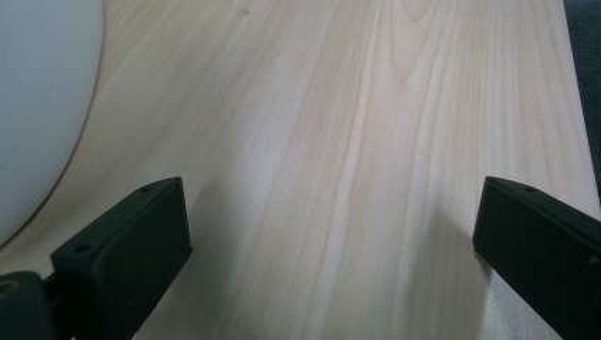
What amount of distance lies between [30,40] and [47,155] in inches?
1.34

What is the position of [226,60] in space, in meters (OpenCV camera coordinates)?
(-0.033, -0.048, 0.135)

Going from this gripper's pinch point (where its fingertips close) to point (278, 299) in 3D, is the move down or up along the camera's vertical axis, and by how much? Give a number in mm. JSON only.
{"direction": "down", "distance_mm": 31}

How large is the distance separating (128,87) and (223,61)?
0.133ft

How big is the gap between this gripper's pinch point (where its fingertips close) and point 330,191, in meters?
0.007

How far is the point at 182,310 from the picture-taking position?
8.9 centimetres

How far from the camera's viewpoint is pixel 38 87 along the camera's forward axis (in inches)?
3.62

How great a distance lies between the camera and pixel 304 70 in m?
0.132

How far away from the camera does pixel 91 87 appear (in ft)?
0.405

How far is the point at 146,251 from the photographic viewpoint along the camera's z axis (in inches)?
2.71

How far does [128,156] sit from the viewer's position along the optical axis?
0.368 feet

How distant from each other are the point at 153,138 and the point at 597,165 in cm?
16.3

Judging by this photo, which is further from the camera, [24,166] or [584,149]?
[584,149]

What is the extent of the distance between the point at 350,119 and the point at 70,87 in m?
0.102

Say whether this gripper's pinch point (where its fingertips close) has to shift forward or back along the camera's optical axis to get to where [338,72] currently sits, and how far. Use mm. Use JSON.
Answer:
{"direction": "forward", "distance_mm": 18}

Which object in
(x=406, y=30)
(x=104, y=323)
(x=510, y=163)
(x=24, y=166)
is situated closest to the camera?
(x=104, y=323)

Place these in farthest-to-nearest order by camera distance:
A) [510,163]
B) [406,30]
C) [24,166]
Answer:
[406,30] > [510,163] > [24,166]

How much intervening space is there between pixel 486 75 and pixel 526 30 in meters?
0.039

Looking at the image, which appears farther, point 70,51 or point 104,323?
point 70,51

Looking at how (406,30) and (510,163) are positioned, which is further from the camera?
(406,30)

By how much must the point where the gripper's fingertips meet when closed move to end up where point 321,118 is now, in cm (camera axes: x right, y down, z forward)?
(-0.2, -2.8, 0.7)

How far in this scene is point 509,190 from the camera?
7.3 centimetres

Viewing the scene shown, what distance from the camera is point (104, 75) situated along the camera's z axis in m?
0.130

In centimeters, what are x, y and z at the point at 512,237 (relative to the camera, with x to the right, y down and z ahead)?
(4.9, 1.6, 7.1)

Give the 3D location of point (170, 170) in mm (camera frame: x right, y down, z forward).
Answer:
(-46, 0, 110)

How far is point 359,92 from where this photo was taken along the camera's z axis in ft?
0.416

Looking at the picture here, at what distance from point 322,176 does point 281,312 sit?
46mm
